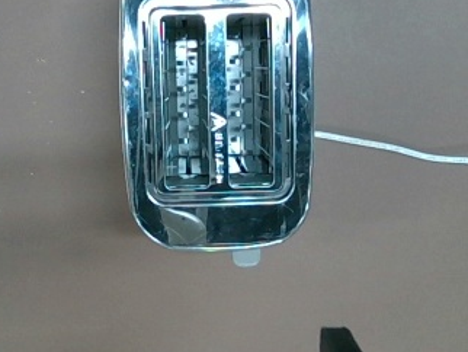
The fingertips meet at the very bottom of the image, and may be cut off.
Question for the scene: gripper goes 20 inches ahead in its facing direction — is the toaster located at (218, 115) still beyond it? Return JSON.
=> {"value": false}
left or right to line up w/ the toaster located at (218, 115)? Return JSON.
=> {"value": "right"}
